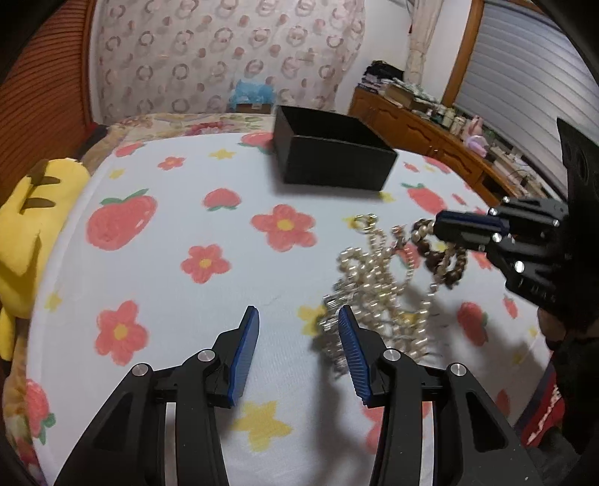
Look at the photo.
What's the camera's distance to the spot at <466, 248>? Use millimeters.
~129 mm
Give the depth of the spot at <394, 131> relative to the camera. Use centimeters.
~153.2 cm
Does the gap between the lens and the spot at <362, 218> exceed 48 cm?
no
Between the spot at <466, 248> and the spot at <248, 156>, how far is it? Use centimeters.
~25.7 cm
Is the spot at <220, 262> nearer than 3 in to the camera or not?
no
